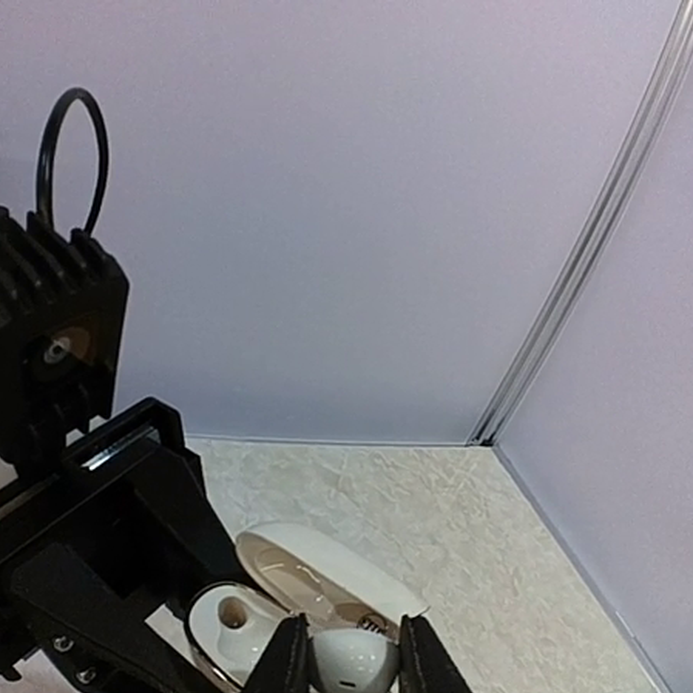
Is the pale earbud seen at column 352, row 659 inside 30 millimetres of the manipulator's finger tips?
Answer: yes
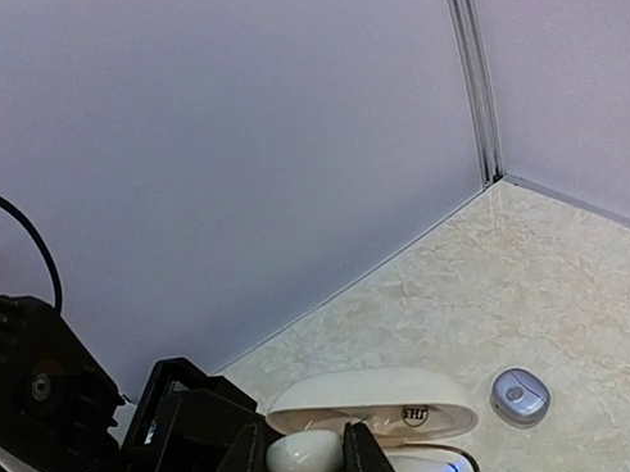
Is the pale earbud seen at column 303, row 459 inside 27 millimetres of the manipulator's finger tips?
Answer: yes
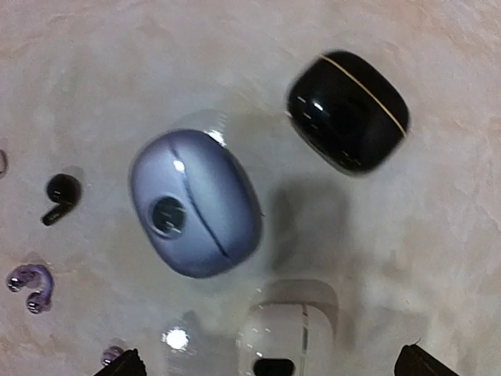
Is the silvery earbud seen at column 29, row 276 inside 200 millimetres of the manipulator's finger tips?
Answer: yes
